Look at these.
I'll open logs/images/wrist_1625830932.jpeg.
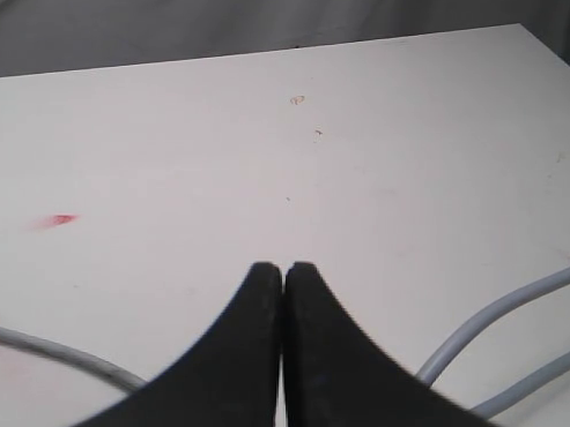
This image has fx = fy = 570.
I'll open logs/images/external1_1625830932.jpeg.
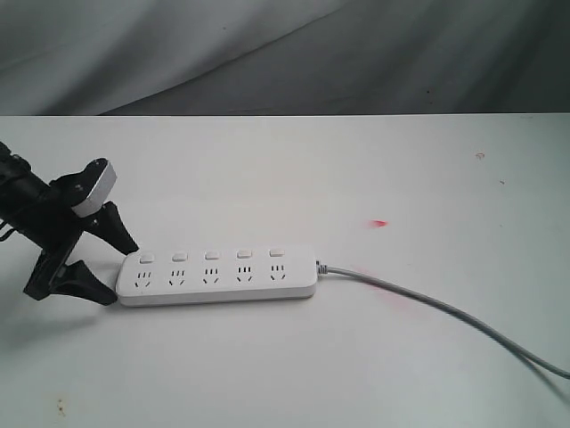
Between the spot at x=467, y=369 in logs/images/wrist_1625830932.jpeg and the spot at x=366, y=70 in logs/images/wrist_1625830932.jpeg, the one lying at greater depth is the spot at x=366, y=70 in logs/images/wrist_1625830932.jpeg.
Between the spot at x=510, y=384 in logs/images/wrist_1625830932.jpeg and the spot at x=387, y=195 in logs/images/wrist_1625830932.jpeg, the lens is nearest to the spot at x=510, y=384 in logs/images/wrist_1625830932.jpeg.
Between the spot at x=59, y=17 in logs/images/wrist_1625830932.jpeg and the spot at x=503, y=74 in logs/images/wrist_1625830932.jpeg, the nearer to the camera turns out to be the spot at x=503, y=74 in logs/images/wrist_1625830932.jpeg.
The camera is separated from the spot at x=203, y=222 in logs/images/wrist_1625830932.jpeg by 424 millimeters.
